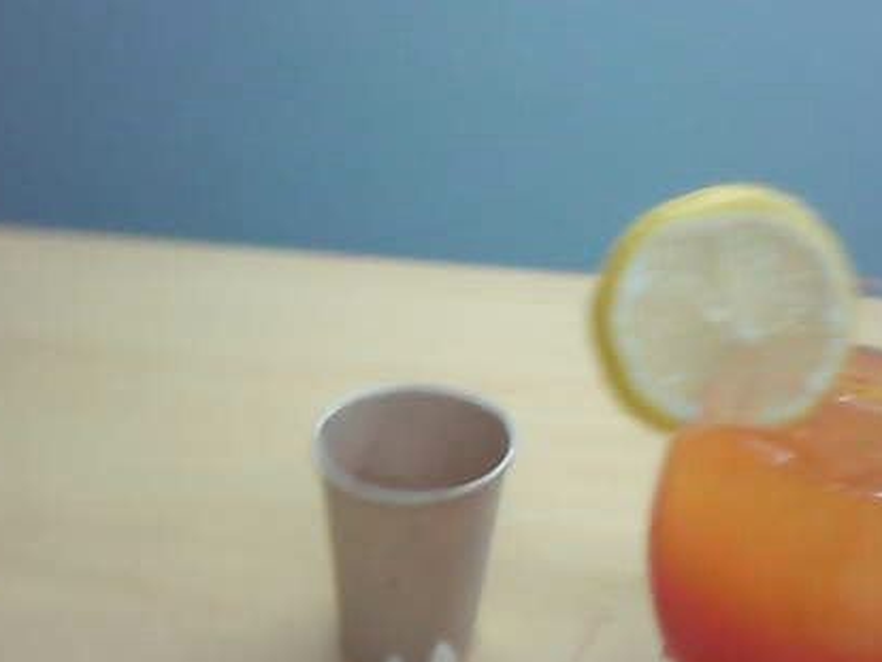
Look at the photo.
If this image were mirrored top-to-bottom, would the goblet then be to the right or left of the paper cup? right
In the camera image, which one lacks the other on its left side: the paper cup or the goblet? the paper cup
